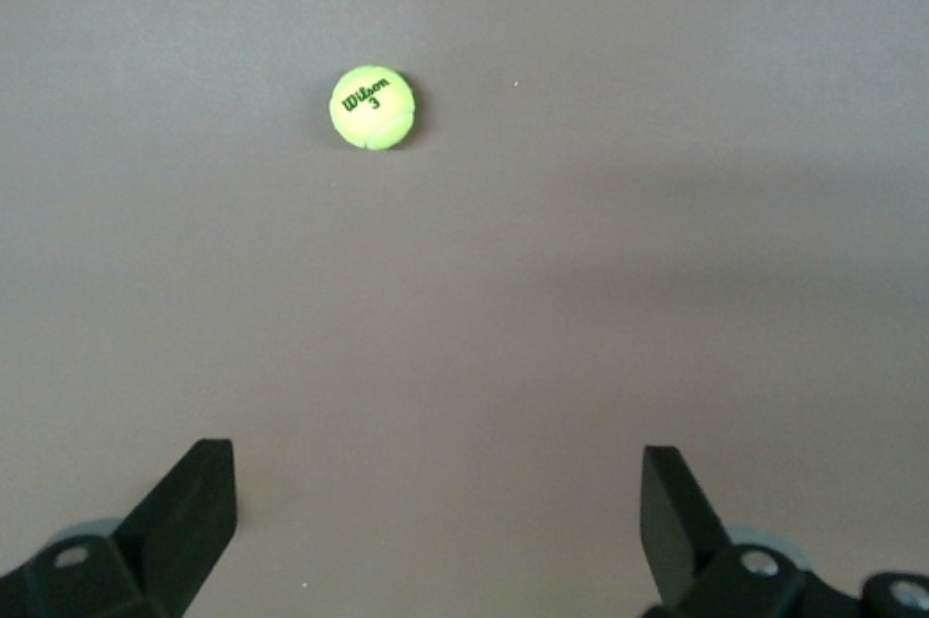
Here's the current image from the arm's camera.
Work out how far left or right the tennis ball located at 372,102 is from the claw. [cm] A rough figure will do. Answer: That's 8 centimeters left.
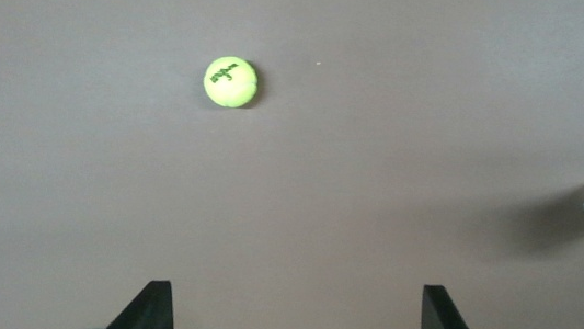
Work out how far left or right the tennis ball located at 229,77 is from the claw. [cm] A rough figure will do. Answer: That's 11 centimeters left.
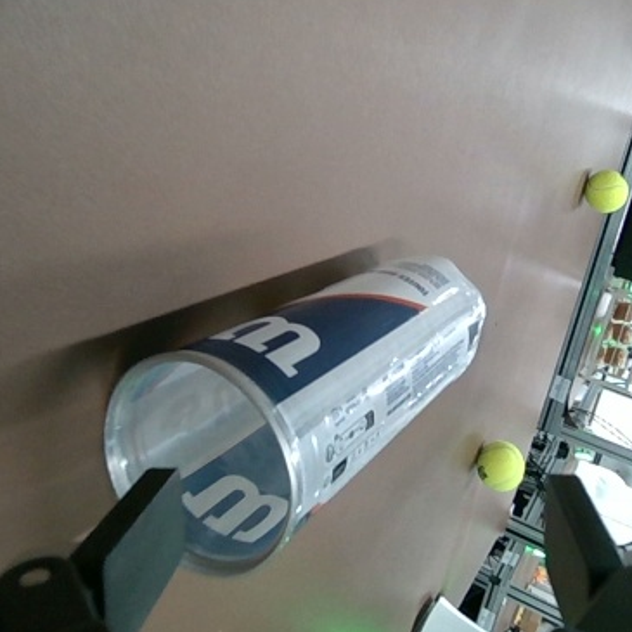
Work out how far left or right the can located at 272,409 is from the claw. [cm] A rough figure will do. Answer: That's 3 centimeters left.
